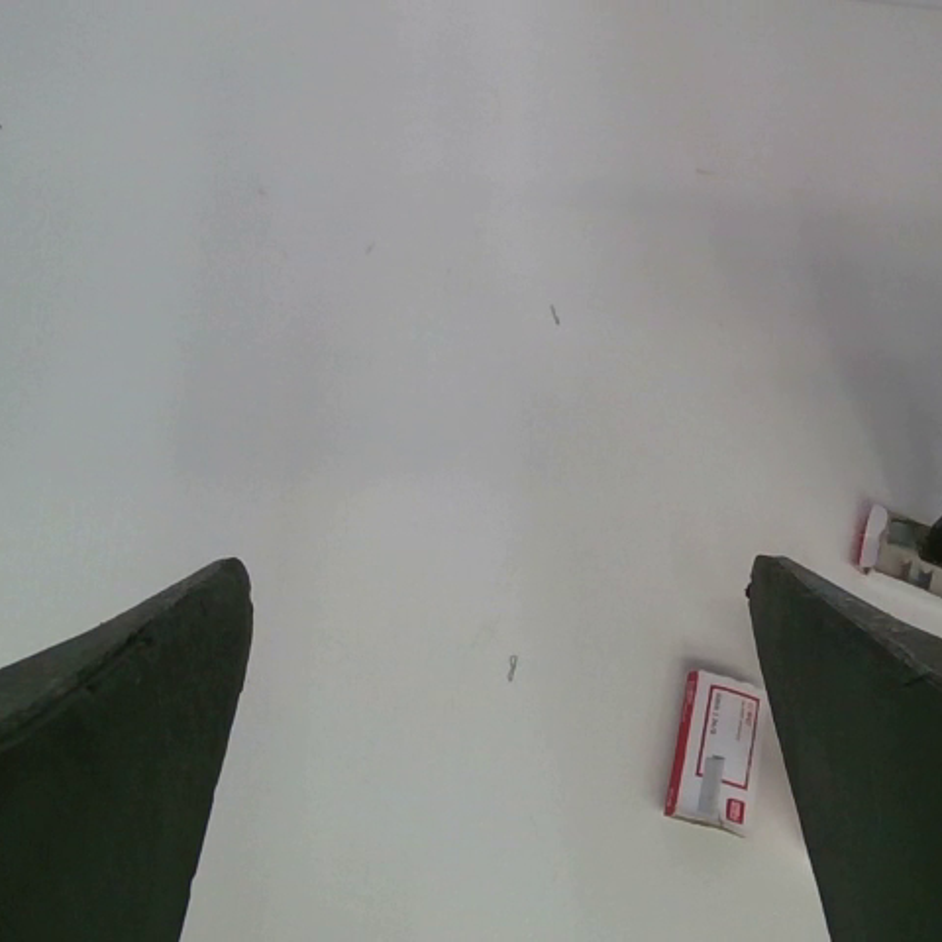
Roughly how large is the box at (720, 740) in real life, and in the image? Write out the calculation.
Real size ≈ 6.6 cm
Endpoints: (706, 825), (730, 680)
Size in pixels = √((730 − 706)² + (825 − 680)²) = 147 px
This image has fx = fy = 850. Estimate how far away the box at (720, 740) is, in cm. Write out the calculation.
Depth = focal length × real size / size in pixels = 850 × 6.6 / 147 = 38.2 cm
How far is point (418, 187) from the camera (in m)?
0.503
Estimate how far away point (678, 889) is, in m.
0.380
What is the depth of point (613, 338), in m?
0.483
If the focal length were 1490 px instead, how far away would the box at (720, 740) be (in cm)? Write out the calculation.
Depth = focal length × real size / size in pixels = 1490 × 6.6 / 147 = 66.9 cm
